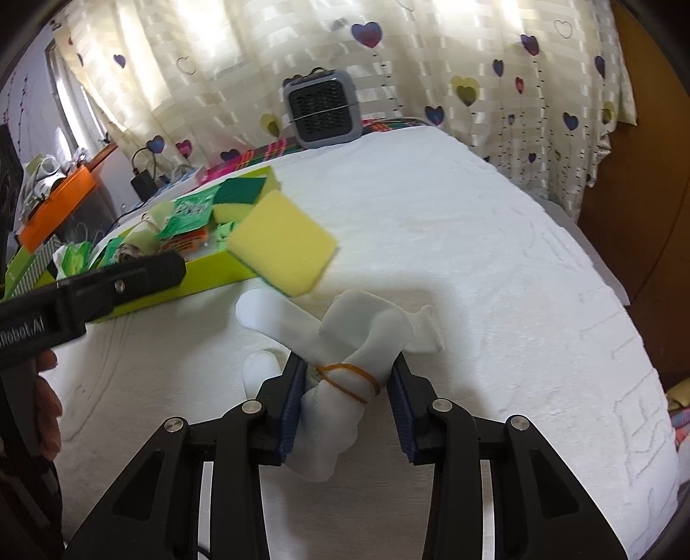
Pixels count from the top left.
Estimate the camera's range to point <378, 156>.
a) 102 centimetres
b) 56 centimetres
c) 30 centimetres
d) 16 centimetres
c

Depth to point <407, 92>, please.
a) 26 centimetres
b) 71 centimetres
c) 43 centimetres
c

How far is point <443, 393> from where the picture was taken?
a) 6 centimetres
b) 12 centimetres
b

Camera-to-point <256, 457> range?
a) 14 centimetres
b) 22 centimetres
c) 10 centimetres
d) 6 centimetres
d

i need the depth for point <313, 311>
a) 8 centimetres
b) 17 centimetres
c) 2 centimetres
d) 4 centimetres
b

